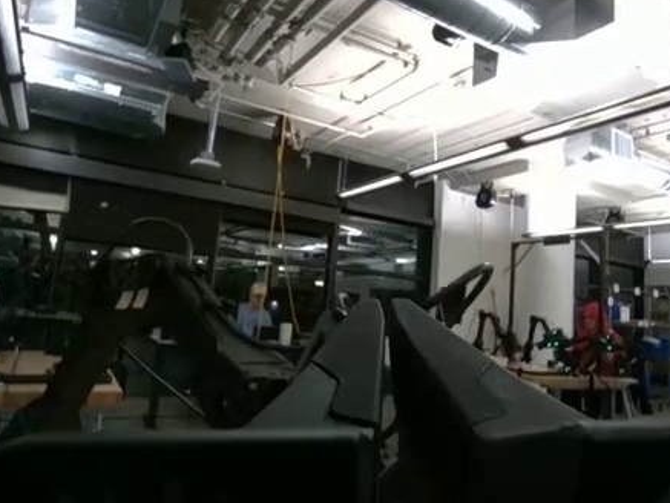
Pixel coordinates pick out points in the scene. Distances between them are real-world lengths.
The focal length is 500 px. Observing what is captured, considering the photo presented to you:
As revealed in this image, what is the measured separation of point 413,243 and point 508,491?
18.360 ft

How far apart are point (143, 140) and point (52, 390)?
173.79 inches

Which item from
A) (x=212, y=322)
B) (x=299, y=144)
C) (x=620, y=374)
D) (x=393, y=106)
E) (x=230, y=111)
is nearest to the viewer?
(x=212, y=322)

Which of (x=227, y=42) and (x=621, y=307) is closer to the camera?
(x=227, y=42)

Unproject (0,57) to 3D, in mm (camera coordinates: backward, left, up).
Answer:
(-2996, 2013, 1168)

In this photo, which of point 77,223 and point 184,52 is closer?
point 184,52

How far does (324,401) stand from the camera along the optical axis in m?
0.065

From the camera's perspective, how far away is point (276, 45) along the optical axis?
351.8 cm

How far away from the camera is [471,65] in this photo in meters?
3.529

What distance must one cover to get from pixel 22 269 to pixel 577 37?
4.109 m

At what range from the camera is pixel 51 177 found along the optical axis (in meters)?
4.299

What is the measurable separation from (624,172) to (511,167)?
1.015 metres

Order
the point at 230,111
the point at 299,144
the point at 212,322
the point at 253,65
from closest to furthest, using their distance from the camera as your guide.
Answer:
the point at 212,322 → the point at 253,65 → the point at 230,111 → the point at 299,144

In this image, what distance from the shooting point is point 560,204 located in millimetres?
5039

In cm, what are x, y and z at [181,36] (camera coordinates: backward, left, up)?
(-353.3, 109.2, 153.7)

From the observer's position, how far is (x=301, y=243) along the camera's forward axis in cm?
510.8

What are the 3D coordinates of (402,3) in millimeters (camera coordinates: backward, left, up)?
(-2402, -332, 1214)

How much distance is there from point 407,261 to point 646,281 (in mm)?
2569

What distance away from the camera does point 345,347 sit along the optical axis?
0.081m

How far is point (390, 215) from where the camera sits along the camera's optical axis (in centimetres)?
537.5

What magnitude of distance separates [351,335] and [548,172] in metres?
5.331

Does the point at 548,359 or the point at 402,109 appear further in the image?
the point at 402,109

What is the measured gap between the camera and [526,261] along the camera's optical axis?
16.278 ft
